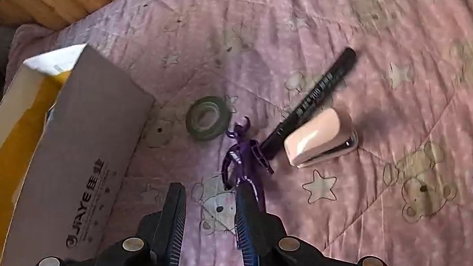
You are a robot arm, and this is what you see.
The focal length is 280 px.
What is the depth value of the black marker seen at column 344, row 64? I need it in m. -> 0.235 m.
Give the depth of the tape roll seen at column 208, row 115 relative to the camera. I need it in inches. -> 11.5 in.
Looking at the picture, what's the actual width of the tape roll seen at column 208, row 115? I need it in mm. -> 50 mm.
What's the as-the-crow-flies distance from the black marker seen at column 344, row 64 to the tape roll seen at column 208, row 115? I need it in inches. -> 5.8 in.
